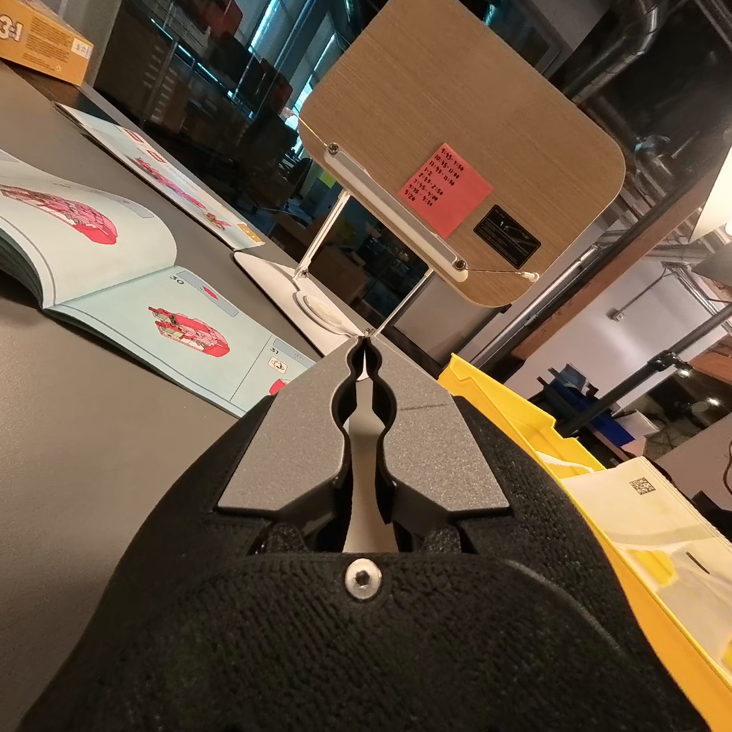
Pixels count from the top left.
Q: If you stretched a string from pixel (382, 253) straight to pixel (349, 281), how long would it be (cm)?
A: 153.3 cm
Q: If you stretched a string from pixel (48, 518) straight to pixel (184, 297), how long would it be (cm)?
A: 17.5 cm
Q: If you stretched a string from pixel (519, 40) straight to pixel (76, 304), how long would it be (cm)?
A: 425.2 cm
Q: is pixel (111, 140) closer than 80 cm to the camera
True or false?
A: true
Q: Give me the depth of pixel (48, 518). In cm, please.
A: 10.4 cm
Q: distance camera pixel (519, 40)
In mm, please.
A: 2807 mm
